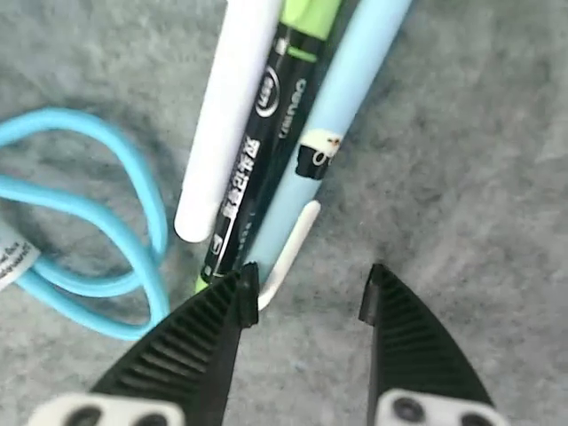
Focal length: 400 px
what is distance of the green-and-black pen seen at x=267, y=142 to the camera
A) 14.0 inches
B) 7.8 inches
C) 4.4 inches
C

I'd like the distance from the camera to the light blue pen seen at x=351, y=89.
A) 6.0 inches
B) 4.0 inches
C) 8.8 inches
B

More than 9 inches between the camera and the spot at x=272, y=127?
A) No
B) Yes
A

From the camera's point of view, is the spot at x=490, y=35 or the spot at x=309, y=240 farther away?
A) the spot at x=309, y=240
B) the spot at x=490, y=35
A

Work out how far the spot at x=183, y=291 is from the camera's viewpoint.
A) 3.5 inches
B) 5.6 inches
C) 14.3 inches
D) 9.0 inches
B

